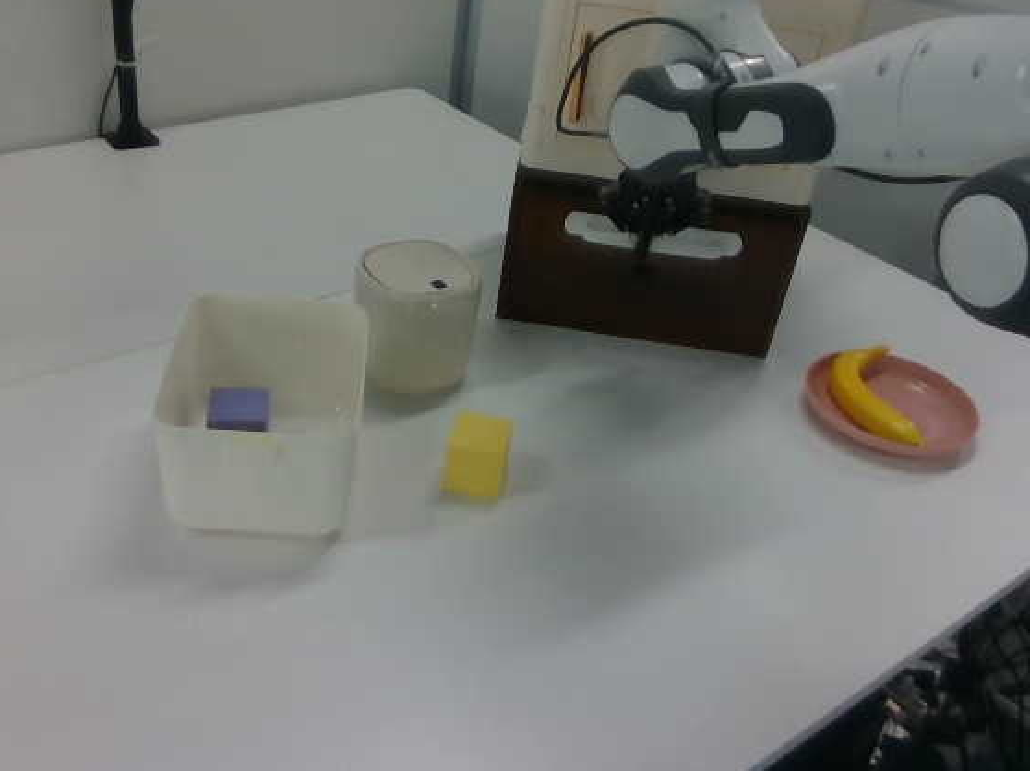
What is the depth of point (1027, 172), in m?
0.644
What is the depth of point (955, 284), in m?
0.681
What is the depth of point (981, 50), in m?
0.715
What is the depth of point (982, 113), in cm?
70.9
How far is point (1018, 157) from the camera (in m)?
0.710
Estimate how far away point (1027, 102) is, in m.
0.686
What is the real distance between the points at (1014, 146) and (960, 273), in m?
0.103
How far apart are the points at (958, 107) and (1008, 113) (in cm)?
3.5
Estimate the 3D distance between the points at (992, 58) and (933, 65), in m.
0.043
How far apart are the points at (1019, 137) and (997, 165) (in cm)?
3.3
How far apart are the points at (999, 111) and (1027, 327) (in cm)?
14.4
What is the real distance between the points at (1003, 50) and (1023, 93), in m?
0.034
